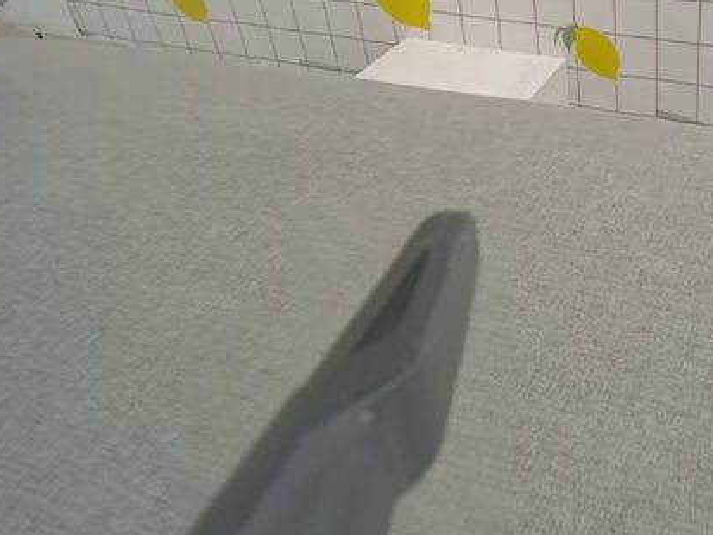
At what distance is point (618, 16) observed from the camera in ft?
2.920

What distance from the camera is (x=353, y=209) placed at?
381 millimetres

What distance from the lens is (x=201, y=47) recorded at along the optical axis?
1259 millimetres

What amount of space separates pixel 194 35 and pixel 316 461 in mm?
1246

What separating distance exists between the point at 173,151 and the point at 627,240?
0.765ft

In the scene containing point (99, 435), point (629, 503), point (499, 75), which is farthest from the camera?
point (499, 75)

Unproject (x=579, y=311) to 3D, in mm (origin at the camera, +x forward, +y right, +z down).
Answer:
(302, 78, 17)

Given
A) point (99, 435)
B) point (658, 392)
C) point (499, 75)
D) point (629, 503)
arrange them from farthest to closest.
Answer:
point (499, 75) > point (99, 435) > point (658, 392) > point (629, 503)

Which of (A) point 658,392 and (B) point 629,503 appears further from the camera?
(A) point 658,392

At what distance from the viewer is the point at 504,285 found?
1.051 ft

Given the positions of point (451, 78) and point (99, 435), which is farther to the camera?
point (451, 78)

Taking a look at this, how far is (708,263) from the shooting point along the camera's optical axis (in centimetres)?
30.9

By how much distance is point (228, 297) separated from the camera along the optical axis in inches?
13.62

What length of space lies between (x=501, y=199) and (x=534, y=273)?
57 mm

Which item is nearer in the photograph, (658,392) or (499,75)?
(658,392)

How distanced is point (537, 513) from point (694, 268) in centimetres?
12.0

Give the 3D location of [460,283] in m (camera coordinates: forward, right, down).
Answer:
(0.102, 0.012, 0.002)

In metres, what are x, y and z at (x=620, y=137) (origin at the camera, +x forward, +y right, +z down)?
(0.408, 0.129, -0.064)

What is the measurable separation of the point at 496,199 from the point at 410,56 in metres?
0.703

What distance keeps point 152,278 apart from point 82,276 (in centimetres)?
3.0

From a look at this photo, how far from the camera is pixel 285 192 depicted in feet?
1.312

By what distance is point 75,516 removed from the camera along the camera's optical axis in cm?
28.4

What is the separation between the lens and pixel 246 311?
0.337m
